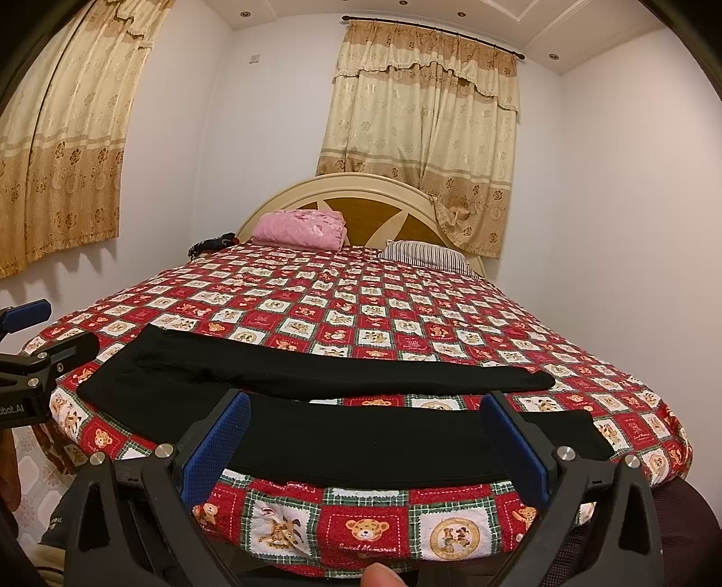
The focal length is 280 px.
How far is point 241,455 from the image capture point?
260 mm

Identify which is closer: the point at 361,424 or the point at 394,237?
the point at 361,424

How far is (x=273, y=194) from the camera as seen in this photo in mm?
2004

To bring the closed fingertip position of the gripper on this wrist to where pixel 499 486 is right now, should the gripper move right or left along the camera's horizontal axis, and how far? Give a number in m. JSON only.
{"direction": "right", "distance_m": 0.147}

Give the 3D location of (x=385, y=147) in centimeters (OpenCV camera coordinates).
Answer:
(16.5, -124.3, 186.1)

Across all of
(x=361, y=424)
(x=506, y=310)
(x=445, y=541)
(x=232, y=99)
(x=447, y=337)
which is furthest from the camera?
(x=232, y=99)

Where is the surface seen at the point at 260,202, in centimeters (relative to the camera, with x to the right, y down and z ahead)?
(-83.7, -87.5, 202.2)

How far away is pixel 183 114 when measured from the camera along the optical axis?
1394 millimetres

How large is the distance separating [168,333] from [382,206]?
181.3 cm

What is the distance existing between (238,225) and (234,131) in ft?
2.812

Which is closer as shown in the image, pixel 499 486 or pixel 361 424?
pixel 499 486

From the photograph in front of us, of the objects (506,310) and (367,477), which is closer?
(367,477)

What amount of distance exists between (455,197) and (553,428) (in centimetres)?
199.8

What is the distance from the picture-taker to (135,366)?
0.357m

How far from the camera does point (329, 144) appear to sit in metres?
1.840

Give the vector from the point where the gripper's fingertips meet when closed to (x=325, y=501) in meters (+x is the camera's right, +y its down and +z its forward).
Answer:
(-0.039, 0.153, 0.097)

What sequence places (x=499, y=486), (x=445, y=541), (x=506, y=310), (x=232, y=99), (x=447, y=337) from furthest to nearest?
(x=232, y=99) → (x=506, y=310) → (x=447, y=337) → (x=499, y=486) → (x=445, y=541)

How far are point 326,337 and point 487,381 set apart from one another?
34.2cm

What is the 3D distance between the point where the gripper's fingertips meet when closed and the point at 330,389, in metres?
0.272

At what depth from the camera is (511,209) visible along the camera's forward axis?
6.324 feet

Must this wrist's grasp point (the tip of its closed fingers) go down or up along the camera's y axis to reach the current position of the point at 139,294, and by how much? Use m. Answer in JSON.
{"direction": "up", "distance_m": 0.088}

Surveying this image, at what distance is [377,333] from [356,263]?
811mm

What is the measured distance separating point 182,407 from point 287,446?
0.163 meters

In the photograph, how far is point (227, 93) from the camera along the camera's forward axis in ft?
5.485

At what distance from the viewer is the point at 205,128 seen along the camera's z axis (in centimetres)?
173.6

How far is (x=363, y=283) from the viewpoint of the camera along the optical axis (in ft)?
3.393

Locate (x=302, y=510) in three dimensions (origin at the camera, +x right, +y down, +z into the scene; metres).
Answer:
(-0.059, 0.194, 0.215)
